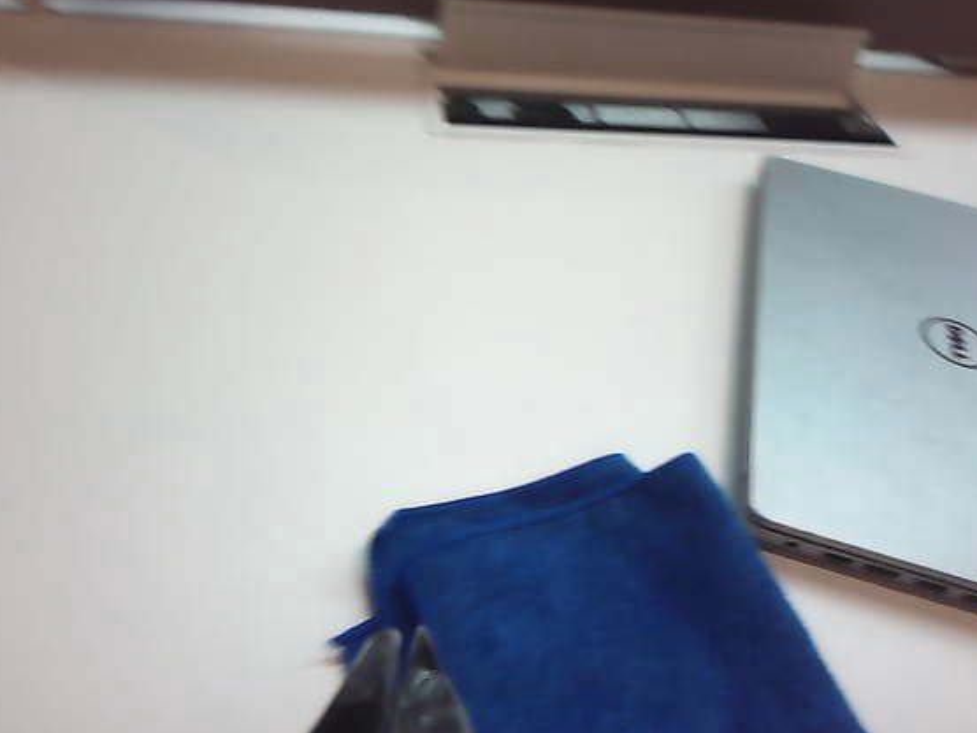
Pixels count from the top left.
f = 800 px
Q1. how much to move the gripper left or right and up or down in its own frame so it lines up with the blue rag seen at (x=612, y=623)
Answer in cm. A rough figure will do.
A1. Right 6 cm / down 17 cm.

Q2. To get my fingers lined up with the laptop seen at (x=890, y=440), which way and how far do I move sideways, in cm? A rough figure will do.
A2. Right 21 cm.

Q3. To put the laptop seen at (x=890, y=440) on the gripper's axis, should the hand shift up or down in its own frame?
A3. Down.

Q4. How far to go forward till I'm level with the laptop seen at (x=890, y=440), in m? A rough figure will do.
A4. 0.26 m.

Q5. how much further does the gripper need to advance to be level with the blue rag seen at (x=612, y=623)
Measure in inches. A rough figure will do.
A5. 6 in.

